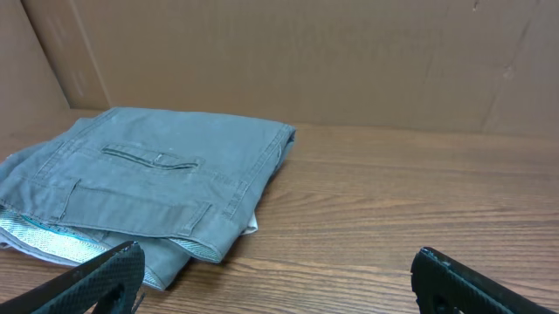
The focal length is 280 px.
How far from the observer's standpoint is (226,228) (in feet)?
0.848

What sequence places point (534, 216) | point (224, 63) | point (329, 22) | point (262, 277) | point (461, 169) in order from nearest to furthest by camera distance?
1. point (262, 277)
2. point (534, 216)
3. point (461, 169)
4. point (329, 22)
5. point (224, 63)

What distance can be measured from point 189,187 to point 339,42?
0.382 m

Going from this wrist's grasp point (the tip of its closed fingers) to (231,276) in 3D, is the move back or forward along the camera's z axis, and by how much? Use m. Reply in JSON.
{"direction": "forward", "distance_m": 0.186}

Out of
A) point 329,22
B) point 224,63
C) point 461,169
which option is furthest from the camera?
point 224,63

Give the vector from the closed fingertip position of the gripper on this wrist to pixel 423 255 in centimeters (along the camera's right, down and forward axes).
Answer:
(4.7, -0.2, -0.5)

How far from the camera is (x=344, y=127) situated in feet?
1.957

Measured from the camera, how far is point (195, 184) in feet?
0.998

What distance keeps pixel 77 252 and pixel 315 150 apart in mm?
368

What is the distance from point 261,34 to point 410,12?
0.261 meters

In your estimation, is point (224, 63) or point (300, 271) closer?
point (300, 271)

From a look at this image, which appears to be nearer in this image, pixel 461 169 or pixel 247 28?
pixel 461 169

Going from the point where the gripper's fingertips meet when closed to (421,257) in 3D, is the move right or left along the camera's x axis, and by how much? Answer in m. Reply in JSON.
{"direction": "right", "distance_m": 0.046}

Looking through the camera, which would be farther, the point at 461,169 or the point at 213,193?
the point at 461,169

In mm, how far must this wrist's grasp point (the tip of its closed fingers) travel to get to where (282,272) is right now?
209

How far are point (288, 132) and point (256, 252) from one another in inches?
6.92

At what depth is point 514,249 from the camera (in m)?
0.319

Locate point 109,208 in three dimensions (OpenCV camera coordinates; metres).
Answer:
(-0.170, 0.051, 0.280)

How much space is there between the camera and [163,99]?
60.8cm

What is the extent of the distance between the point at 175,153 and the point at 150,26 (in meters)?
0.316

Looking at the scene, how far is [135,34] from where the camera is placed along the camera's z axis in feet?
1.750

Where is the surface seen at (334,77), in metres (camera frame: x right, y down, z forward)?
(0.104, -0.157, 0.551)

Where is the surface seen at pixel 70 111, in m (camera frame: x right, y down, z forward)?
(-0.474, -0.105, 0.634)

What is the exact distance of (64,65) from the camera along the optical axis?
0.585 m

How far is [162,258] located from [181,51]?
428mm

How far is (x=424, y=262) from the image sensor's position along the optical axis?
0.089 metres

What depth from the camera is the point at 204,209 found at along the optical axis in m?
0.270
